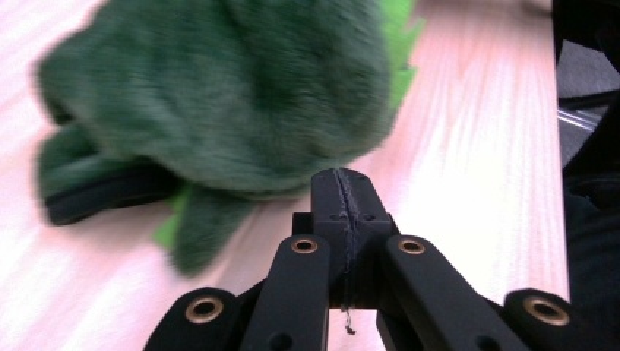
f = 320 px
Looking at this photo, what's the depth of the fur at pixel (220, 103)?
About 10.5 cm.

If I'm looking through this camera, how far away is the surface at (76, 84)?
About 10.1 cm.

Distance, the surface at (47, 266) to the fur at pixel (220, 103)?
About 9.8 cm.

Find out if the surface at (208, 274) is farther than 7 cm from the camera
Yes.

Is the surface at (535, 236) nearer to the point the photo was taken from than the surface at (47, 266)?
No.

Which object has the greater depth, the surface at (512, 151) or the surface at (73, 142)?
The surface at (512, 151).

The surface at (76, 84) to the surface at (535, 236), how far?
About 20.8 cm.

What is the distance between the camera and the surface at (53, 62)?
About 10.3 cm.

